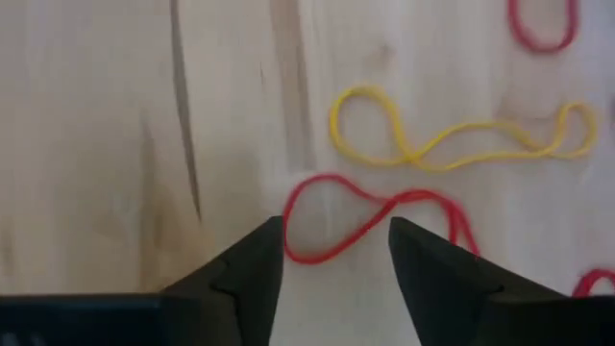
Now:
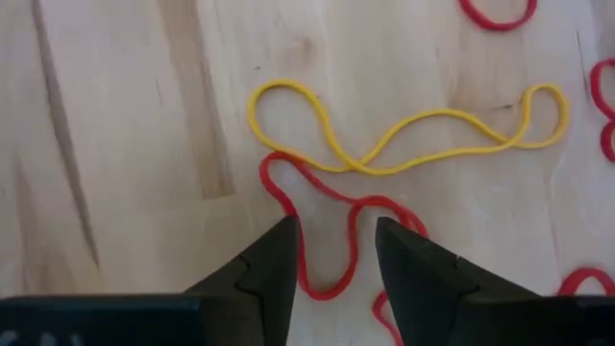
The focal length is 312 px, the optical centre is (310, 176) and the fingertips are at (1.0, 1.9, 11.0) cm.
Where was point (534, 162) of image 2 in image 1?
[565, 170]
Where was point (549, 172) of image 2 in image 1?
[577, 180]
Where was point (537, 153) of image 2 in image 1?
[567, 162]
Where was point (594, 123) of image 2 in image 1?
out of view
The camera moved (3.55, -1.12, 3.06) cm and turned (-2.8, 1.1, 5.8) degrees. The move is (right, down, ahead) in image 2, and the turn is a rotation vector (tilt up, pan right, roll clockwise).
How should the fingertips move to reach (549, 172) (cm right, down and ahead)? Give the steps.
In image 1: (577, 180)
Lens distortion: too large to triangulate
Depth by eye ≈ 13.2 cm
Right of the camera ≈ 10.3 cm
Down from the camera ≈ -0.2 cm
Offset = (right, down, depth) − fingertips = (10.3, -0.2, 13.2) − (1.0, 1.9, 11.0) = (9.3, -2.1, 2.2) cm
If I closed now, would that point be between the fingertips? no
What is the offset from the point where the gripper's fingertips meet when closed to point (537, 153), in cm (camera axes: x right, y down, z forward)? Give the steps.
In image 1: (567, 162)
Lens distortion: too large to triangulate
Depth by eye ≈ 13.1 cm
Right of the camera ≈ 9.7 cm
Down from the camera ≈ -1.0 cm
Offset = (right, down, depth) − fingertips = (9.7, -1.0, 13.1) − (1.0, 1.9, 11.0) = (8.7, -2.9, 2.1) cm
If I closed now, would that point be between the fingertips? no
